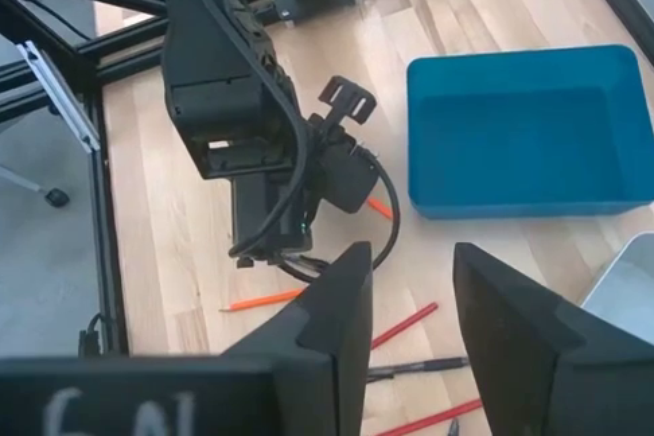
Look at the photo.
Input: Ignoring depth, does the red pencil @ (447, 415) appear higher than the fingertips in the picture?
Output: no
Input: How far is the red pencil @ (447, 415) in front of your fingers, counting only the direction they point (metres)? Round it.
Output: 0.24 metres
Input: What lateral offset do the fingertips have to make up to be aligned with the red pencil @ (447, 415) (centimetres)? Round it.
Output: 6 centimetres right
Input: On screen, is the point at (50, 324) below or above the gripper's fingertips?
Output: below
